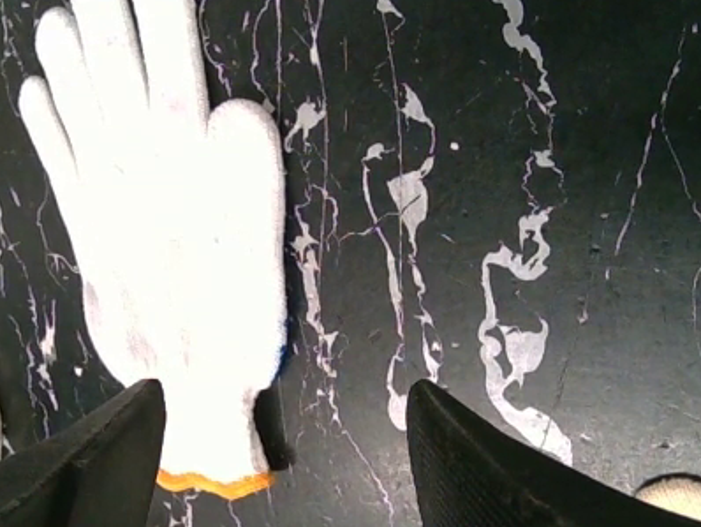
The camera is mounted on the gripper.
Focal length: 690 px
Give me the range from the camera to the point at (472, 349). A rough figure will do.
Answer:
0.23 meters
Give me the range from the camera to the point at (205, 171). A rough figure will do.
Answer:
0.27 meters
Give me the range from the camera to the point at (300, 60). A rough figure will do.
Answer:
0.25 meters
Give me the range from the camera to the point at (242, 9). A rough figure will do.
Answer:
0.26 meters
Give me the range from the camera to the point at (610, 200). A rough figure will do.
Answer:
0.20 meters
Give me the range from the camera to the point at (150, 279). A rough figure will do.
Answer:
0.30 meters
